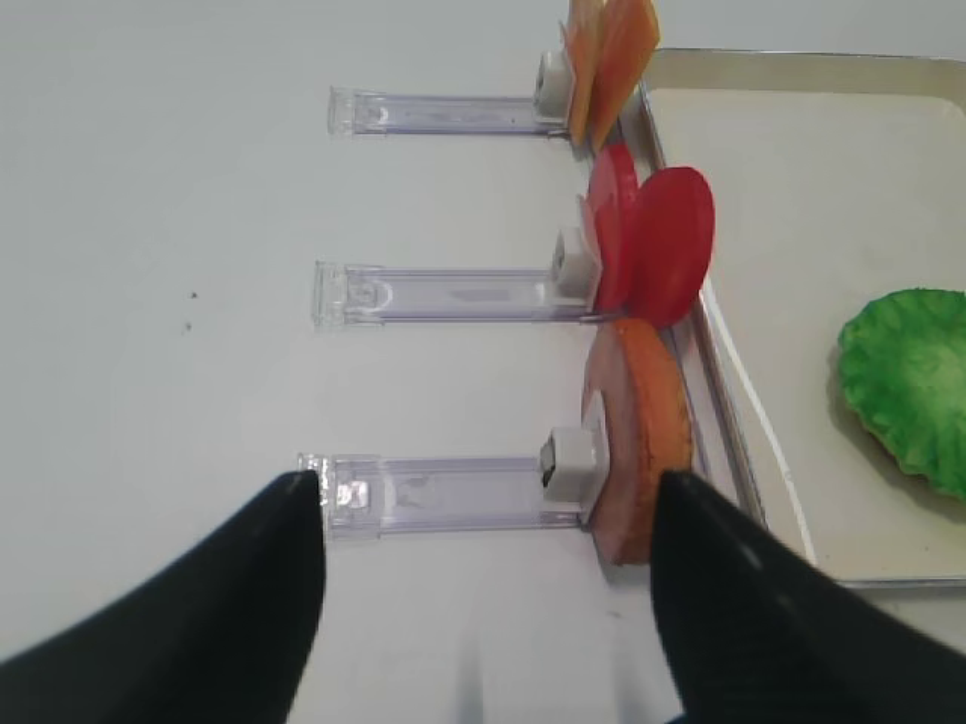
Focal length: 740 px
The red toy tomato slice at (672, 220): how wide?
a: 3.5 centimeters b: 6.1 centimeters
a
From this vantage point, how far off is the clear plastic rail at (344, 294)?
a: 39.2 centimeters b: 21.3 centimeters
a
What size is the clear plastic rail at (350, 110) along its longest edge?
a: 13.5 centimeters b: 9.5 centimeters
a
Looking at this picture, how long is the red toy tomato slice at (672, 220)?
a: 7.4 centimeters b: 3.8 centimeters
a
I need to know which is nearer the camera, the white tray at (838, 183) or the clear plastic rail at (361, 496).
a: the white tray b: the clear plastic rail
b
